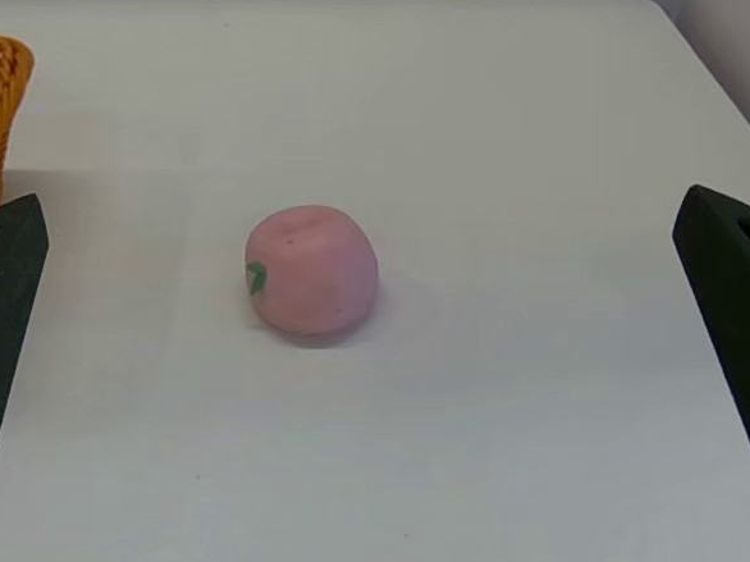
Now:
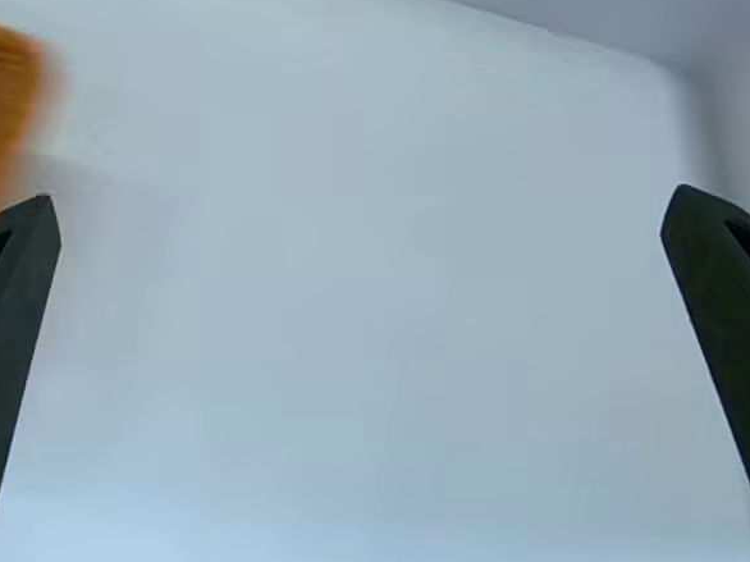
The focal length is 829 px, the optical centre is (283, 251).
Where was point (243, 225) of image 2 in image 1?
[252, 186]
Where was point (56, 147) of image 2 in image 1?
[58, 166]
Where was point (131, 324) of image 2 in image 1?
[156, 280]
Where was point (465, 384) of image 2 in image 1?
[513, 262]
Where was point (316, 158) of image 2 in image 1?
[311, 126]
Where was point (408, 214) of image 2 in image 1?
[413, 148]
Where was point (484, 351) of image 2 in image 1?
[524, 234]
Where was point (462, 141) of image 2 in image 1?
[450, 88]
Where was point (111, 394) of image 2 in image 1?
[147, 337]
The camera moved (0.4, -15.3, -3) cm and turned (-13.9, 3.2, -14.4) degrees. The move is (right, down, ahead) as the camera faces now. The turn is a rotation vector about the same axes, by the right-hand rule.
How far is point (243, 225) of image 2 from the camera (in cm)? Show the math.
Match in image 1: (252, 186)
Lens distortion: small
Without the rotation = (252, 186) rotated by (13.9, -3.2, 14.4) degrees = (247, -35)
Disparity in y = -35 − 225 = -260 px
Pixels from centre = -35 − 251 = -286 px
Depth = (focal length × move down − pixels from centre × move ahead) / disparity = (829 × (-15.3) − (-286) × (-3)) / (-260) = (-12683.7 − 858) / (-260) = -13541.7 / (-260) = 52.1 cm
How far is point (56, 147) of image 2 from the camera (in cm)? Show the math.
Match in image 1: (58, 166)
Lens distortion: small
Without the rotation = (58, 166) rotated by (13.9, -3.2, 14.4) degrees = (48, -114)
Disparity in y = -114 − 147 = -261 px
Pixels from centre = -114 − 251 = -365 px
Depth = (focal length × move down − pixels from centre × move ahead) / disparity = (829 × (-15.3) − (-365) × (-3)) / (-261) = (-12683.7 − 1095) / (-261) = -13778.7 / (-261) = 52.8 cm
